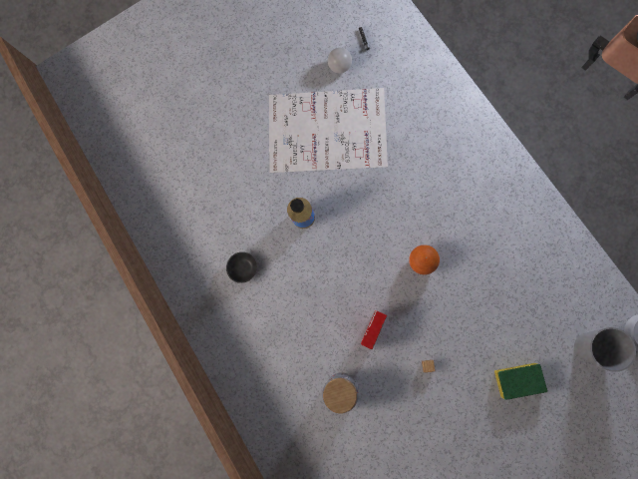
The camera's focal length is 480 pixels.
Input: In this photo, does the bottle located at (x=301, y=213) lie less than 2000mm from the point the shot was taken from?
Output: Yes.
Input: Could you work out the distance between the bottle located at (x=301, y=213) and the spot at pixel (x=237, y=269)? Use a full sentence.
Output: The segment joining the bottle located at (x=301, y=213) and the spot at pixel (x=237, y=269) has a length of 231mm.
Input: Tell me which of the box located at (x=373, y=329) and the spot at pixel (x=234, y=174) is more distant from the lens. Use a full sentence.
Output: Between the box located at (x=373, y=329) and the spot at pixel (x=234, y=174), the more distant from the lens is the spot at pixel (x=234, y=174).
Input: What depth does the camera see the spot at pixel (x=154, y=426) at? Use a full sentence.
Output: Seen from the camera, the spot at pixel (x=154, y=426) lies at a depth of 1996mm.
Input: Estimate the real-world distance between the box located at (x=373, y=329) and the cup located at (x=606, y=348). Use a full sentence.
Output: Measured in 3D, the distance from the box located at (x=373, y=329) to the cup located at (x=606, y=348) is 517mm.
